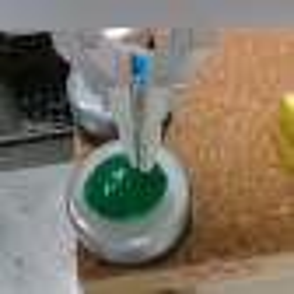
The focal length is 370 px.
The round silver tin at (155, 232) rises 3.4 centimeters from the work surface.
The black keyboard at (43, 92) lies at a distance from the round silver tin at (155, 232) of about 172.6 centimeters.
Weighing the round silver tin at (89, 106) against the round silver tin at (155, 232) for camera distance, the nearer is the round silver tin at (155, 232).
